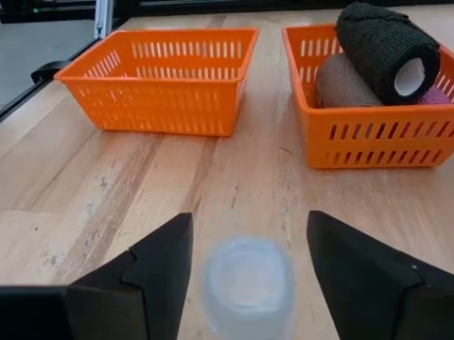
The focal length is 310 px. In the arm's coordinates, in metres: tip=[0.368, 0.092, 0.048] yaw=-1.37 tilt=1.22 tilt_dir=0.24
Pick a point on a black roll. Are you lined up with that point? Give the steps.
Black roll: pixel (386, 49)
Where the gripper would land, going straight down: (256, 307)
Error right in the image ≈ 0.097 m
Error up in the image ≈ 0.124 m
Image right, in the arm's axes = (cos(yaw), sin(yaw)) = (cos(-1.37), sin(-1.37)) = (0.199, -0.980)
Image up, in the arm's axes = (-sin(yaw), cos(yaw)) = (0.980, 0.199)
Move = error right · image right + error up · image up = 0.097 · (0.199, -0.980) + 0.124 · (0.980, 0.199) = (0.141, -0.070) m
New position = tip + move = (0.368, 0.092) + (0.141, -0.070) = (0.509, 0.022) m
Distance to move = √(0.141² + (-0.070)²) = 0.157 m
Lined up (within 0.02 m)? 0.157 ≥ 0.02, so no
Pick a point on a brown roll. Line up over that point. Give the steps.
Brown roll: pixel (343, 84)
Where the gripper would land, going straight down: (256, 307)
Error right in the image ≈ 0.080 m
Error up in the image ≈ 0.144 m
Image right, in the arm's axes = (cos(yaw), sin(yaw)) = (cos(-1.37), sin(-1.37)) = (0.199, -0.980)
Image up, in the arm's axes = (-sin(yaw), cos(yaw)) = (0.980, 0.199)
Move = error right · image right + error up · image up = 0.080 · (0.199, -0.980) + 0.144 · (0.980, 0.199) = (0.157, -0.050) m
New position = tip + move = (0.368, 0.092) + (0.157, -0.050) = (0.525, 0.042) m
Distance to move = √(0.157² + (-0.050)²) = 0.165 m
Lined up already (within 0.02 m)? 0.165 ≥ 0.02, so no
